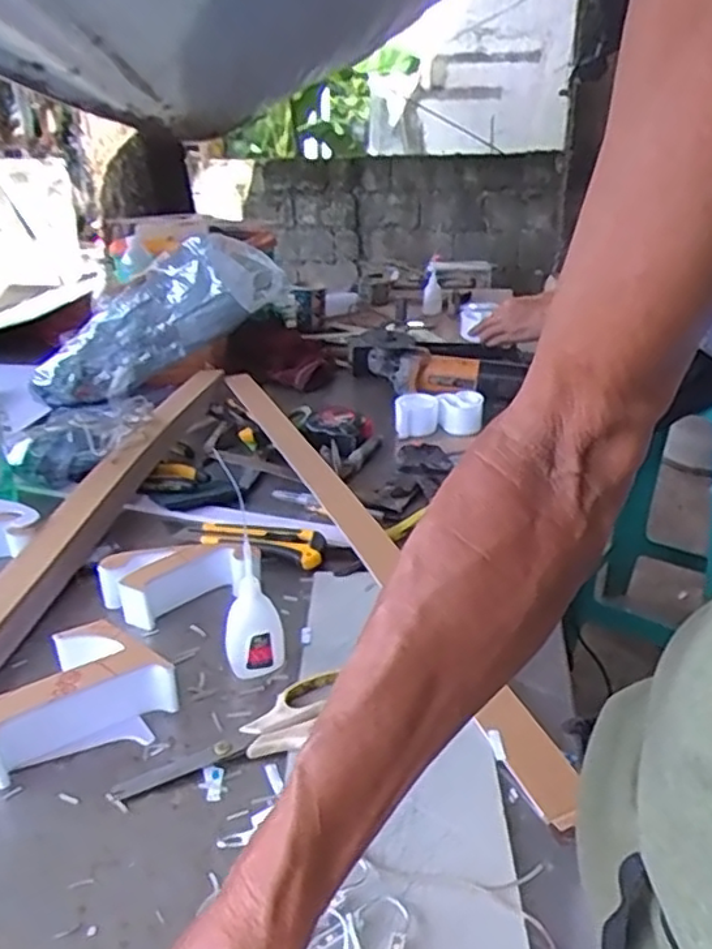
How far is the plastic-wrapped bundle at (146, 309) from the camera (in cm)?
117.2
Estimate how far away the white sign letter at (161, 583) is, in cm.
68.0
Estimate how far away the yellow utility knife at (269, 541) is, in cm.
75.9
